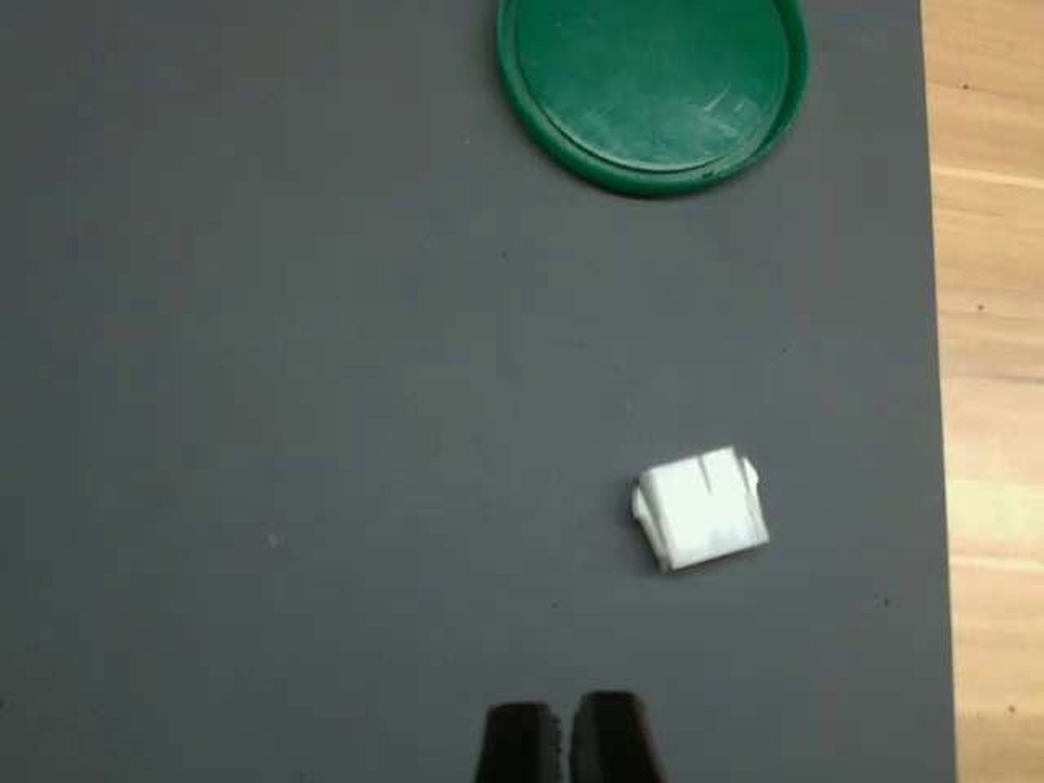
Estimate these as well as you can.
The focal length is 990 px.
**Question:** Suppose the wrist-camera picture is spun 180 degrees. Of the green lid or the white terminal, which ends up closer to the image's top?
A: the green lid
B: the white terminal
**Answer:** B: the white terminal

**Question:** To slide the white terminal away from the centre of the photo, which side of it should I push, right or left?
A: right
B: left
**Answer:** B: left

